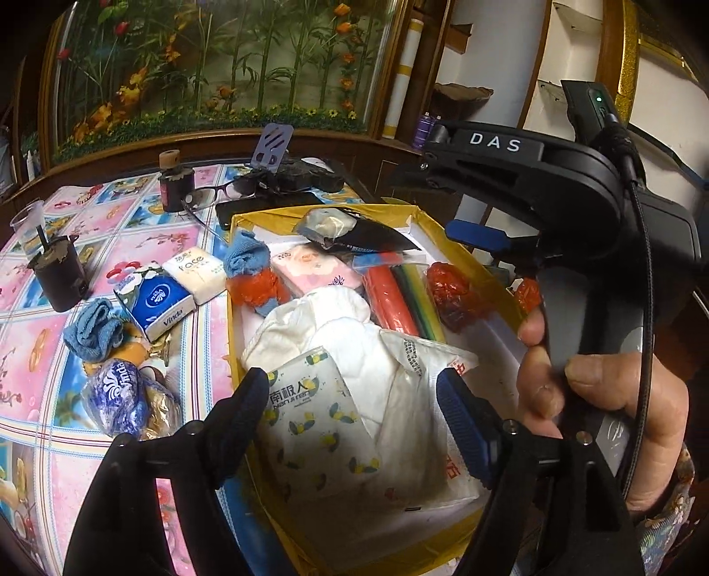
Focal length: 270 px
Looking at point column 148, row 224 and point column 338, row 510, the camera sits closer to point column 338, row 510.
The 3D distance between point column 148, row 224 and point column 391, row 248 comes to 339 millimetres.
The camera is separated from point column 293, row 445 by 118 millimetres.
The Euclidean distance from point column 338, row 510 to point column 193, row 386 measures 127 millimetres.
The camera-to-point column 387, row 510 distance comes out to 120 millimetres.
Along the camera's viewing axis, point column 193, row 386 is 163 millimetres out.
